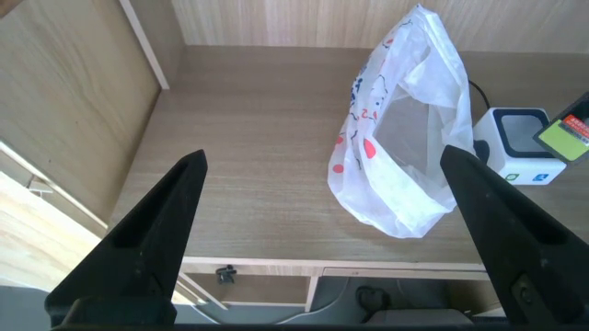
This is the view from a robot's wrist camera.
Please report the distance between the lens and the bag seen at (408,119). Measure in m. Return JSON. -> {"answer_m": 0.535}
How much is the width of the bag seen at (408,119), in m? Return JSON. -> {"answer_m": 0.202}
